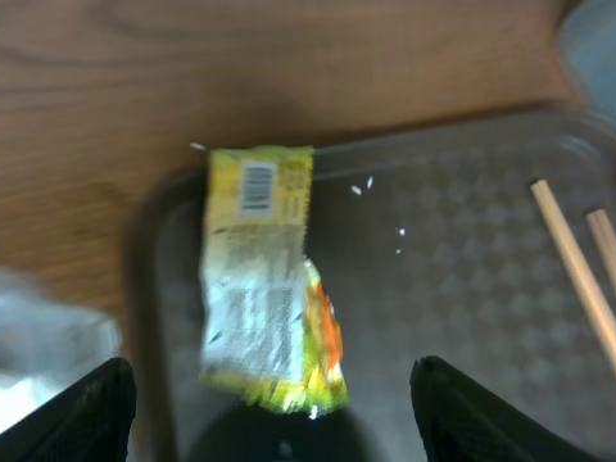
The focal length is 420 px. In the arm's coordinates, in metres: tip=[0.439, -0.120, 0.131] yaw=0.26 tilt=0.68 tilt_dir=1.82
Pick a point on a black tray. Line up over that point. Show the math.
Black tray: at (465, 299)
Going straight down, the gripper lands at: (270, 352)
Gap right in the picture ≈ 0.107 m
Gap up in the picture ≈ 0.026 m
Picture right, in the arm's axes = (cos(yaw), sin(yaw)) = (cos(0.26), sin(0.26)) = (0.966, 0.257)
Picture up, in the arm's axes = (-sin(yaw), cos(yaw)) = (-0.257, 0.966)
Move = gap right × picture right + gap up × picture up = 0.107 × (0.966, 0.257) + 0.026 × (-0.257, 0.966) = (0.097, 0.053) m
New position = tip + move = (0.439, -0.120) + (0.097, 0.053) = (0.536, -0.067) m
Distance to move = √(0.097² + 0.053²) = 0.111 m
Lined up before moving (within 0.02 m)? 0.111 ≥ 0.02, so no
